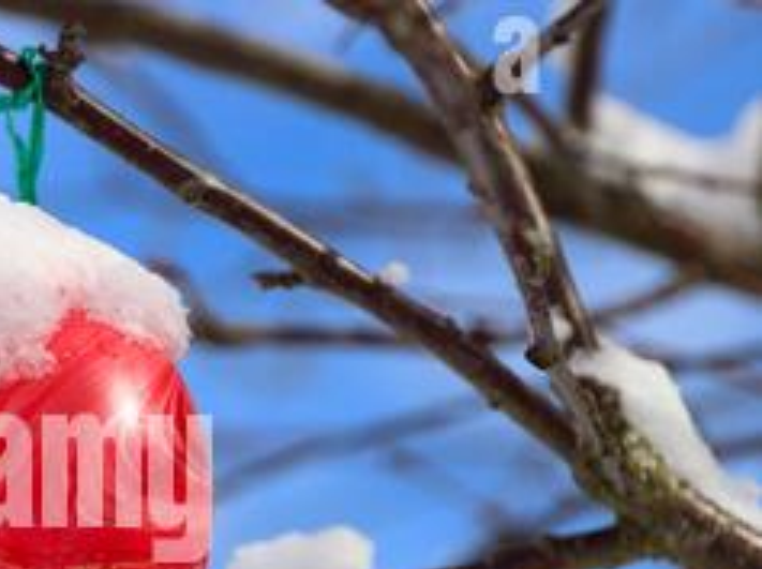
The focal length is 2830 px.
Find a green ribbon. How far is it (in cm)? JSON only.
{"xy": [36, 123], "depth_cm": 31.1}
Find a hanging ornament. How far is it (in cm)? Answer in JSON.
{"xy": [11, 480], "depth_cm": 30.4}
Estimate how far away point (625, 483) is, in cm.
33.2
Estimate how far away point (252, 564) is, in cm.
37.4
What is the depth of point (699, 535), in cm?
33.5
